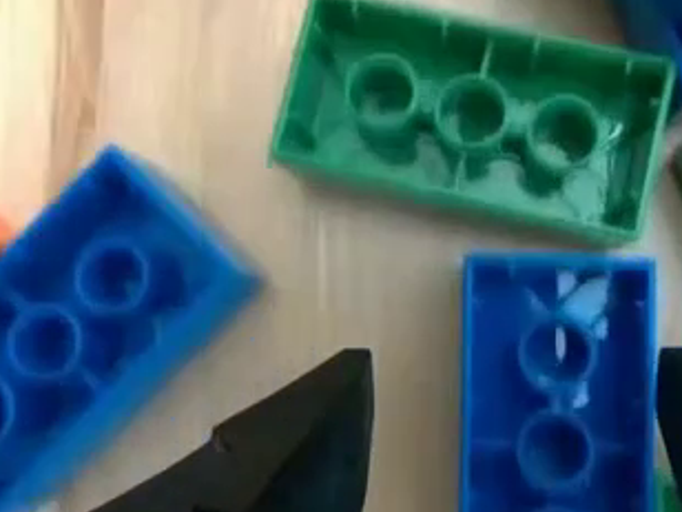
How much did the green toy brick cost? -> The photo can't show what the green brick cost.
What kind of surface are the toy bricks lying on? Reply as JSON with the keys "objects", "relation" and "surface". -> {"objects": "toy bricks", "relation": "on", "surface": "light wooden surface"}
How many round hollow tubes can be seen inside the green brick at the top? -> Three tubes
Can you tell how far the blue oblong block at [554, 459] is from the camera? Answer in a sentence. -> The depth of the blue oblong block at [554, 459] is 0.111 meters.
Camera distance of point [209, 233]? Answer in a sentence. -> In this image, the depth of point [209, 233] is roughly 0.126 meters.
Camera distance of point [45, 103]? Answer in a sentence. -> Along the camera's viewing axis, point [45, 103] is 0.155 meters out.
